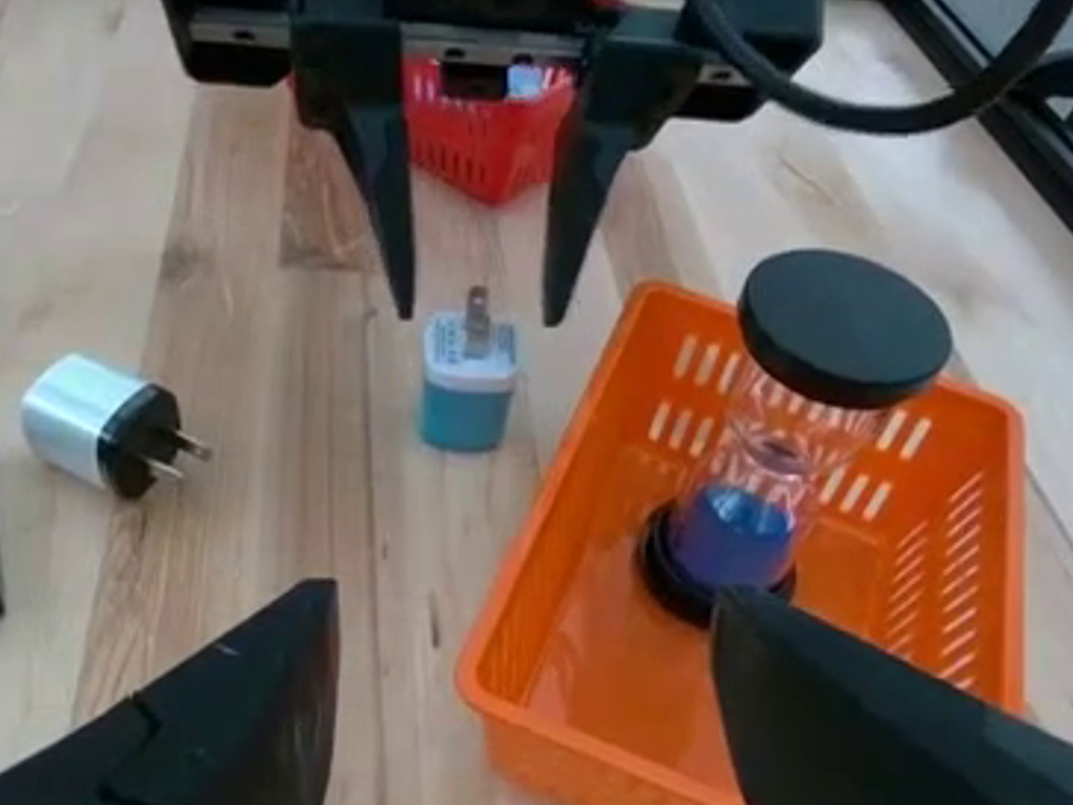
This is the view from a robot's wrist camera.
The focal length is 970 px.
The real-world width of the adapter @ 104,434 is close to 3.2 centimeters.
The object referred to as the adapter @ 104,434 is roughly 4.5 centimeters long.
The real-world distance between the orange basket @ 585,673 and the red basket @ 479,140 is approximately 22.1 centimeters.
